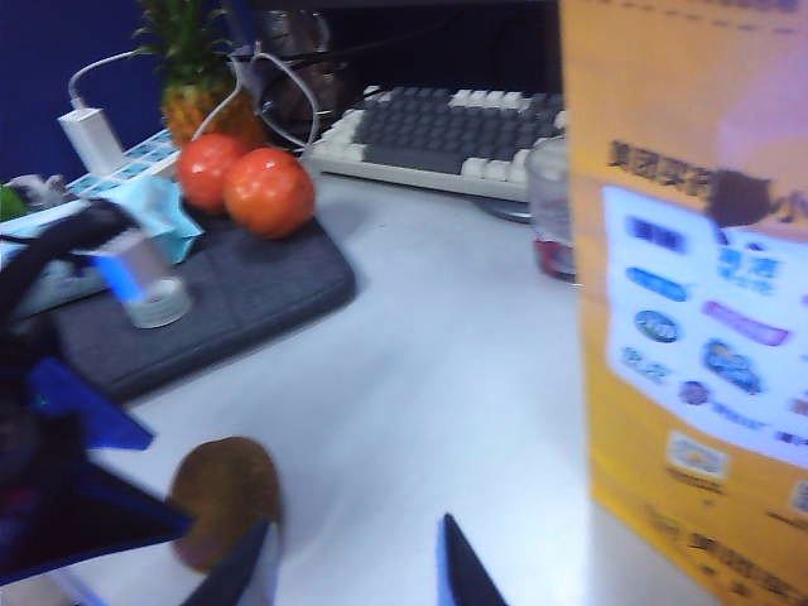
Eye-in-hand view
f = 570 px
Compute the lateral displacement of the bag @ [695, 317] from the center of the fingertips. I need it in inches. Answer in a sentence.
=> The left/right gap between the gripper fingers and the bag @ [695, 317] measures 3.7 in right.
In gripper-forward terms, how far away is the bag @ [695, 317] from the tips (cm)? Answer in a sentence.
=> The fingertips would draw level with the bag @ [695, 317] after a forward move of 8.8 cm.
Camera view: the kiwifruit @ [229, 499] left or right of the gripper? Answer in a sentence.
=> Relative to the end effector, the kiwifruit @ [229, 499] falls on the left.
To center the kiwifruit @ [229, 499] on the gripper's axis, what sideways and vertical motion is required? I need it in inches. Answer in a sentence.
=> The alignment correction needed for the kiwifruit @ [229, 499] in the gripper's frame is 3.4 in left and 6.2 in down.
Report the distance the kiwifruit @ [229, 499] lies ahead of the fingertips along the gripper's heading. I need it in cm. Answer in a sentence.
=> For the fingertips to be even with the kiwifruit @ [229, 499], the arm must advance 13.3 cm.
